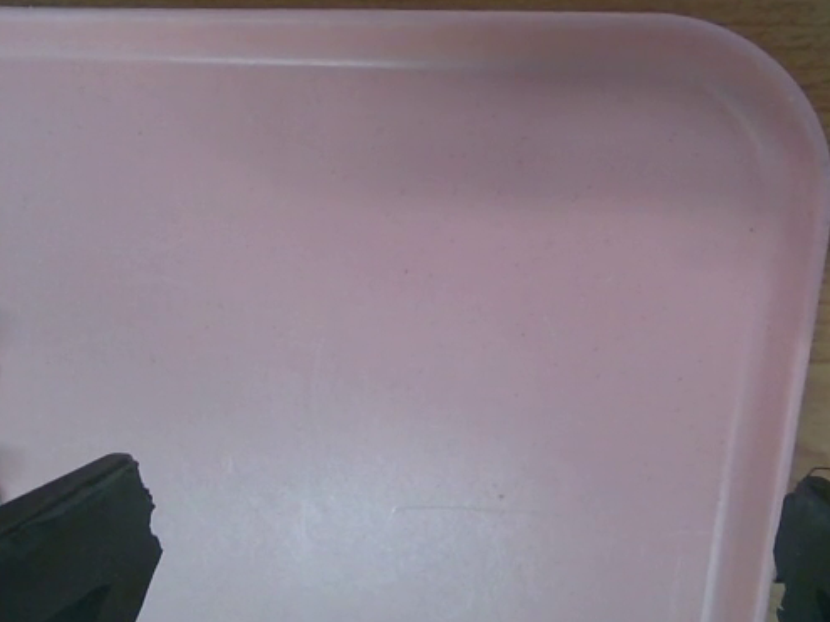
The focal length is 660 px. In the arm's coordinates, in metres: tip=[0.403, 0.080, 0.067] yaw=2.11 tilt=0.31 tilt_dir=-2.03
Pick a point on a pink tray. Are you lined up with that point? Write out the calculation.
Pink tray: at (430, 299)
Where the gripper would land: (510, 379)
Offset right in the picture ≈ -0.018 m
Offset up in the picture ≈ 0.018 m
Picture right, in the arm's axes = (cos(yaw), sin(yaw)) = (cos(2.11), sin(2.11)) = (-0.513, 0.858)
Picture up, in the arm's axes = (-sin(yaw), cos(yaw)) = (-0.858, -0.513)
Move = offset right * picture right + offset up * picture up = -0.018 * (-0.513, 0.858) + 0.018 * (-0.858, -0.513) = (-0.006, -0.025) m
Target = tip + move = (0.403, 0.080) + (-0.006, -0.025) = (0.397, 0.055) m
Distance to move = sqrt((-0.006)^2 + (-0.025)^2) = 0.026 m
Lined up (within 0.02 m)? 0.026 >= 0.02, so no
